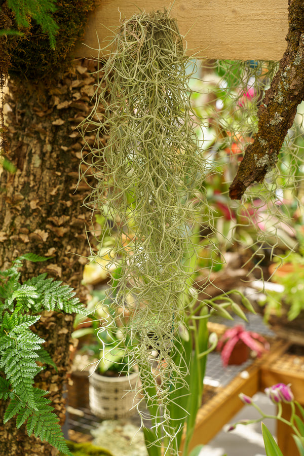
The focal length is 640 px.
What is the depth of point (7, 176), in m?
1.467
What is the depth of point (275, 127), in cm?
129.4
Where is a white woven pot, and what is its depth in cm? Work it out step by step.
Pixel: (112, 395)
Opposite edges: (88, 393), (137, 397)
Size in pixels = √((137 - 88)² + (397 - 393)²) = 49 px
True size ≈ 14.2 cm
Depth = focal length × true size / size in pixels = 640 × 14.2 / 49 = 185.5 cm
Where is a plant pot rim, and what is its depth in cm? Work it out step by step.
Pixel: (111, 378)
Opposite edges: (88, 374), (137, 376)
Size in pixels = √((137 - 88)² + (376 - 374)²) = 49 px
True size ≈ 14.1 cm
Depth = focal length × true size / size in pixels = 640 × 14.1 / 49 = 184.2 cm
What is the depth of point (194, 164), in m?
1.332
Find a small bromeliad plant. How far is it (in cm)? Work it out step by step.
Pixel: (242, 338)
Opposite edges: (217, 345), (266, 340)
Size in pixels = √((266 - 217)² + (345 - 340)²) = 49 px
True size ≈ 16.4 cm
Depth = focal length × true size / size in pixels = 640 × 16.4 / 49 = 214.2 cm
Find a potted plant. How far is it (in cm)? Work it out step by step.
Pixel: (108, 357)
Opposite edges: (113, 273), (114, 418)
Size in pixels = √((114 - 113)² + (418 - 273)²) = 145 px
True size ≈ 42.1 cm
Depth = focal length × true size / size in pixels = 640 × 42.1 / 145 = 185.8 cm
